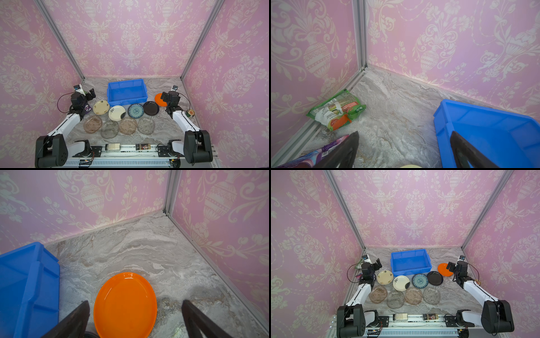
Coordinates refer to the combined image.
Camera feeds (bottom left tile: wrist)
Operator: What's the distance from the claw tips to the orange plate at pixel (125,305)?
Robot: It's 0.166 m.
